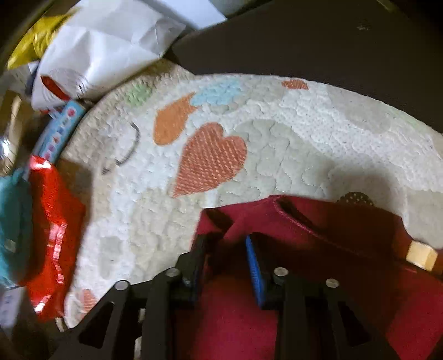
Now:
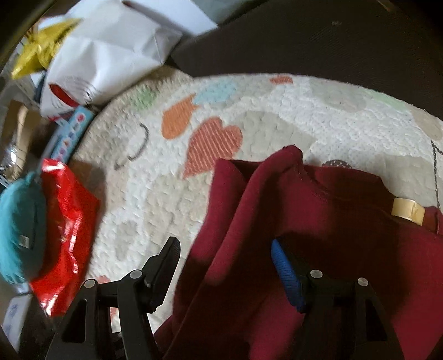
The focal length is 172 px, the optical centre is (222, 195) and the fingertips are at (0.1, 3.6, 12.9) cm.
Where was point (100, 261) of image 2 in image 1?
[84, 274]
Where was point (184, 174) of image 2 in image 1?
[175, 191]
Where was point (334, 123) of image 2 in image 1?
[357, 146]
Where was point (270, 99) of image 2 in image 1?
[282, 106]
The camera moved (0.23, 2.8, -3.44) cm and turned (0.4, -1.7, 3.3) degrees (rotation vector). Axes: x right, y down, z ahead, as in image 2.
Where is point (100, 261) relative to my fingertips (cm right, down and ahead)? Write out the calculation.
Match in image 1: (84, 274)
Lens distortion: too large to triangulate
Depth by eye ≈ 24.2 cm
Right of the camera ≈ -22.7 cm
Down from the camera ≈ 12.3 cm
Offset = (right, down, depth) − fingertips = (-22.7, 12.3, 24.2) − (0.1, 3.6, 12.9) = (-22.8, 8.7, 11.3) cm
Would closing now pinch that exact spot? no
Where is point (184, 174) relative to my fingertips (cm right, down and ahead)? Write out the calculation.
Match in image 1: (175, 191)
Lens distortion: small
Without the rotation = (175, 191) rotated by (-0.4, 1.7, -3.3) degrees = (180, 195)
Disparity in y = 195 − 174 = 21 px
Pixels from centre = 195 − 195 = 0 px
Depth = (focal length × move down − pixels from centre × move ahead) ÷ disparity = (172 × 2.8 − 0 × (-3.44)) ÷ 21 = (481.6 − 0) ÷ 21 = 481.6 ÷ 21 = 22.9 cm
Right of the camera = (x − centre x) × depth ÷ focal length = (184 − 222) × 22.9 ÷ 172 = -5.1 cm
Down from the camera = (y − centre y) × depth ÷ focal length = (174 − 195) × 22.9 ÷ 172 = -2.8 cm
Offset = (right, down, depth) − fingertips = (-5.1, -2.8, 22.9) − (0.1, 3.6, 12.9) = (-5.2, -6.4, 10.0) cm
Would closing now pinch that exact spot? no
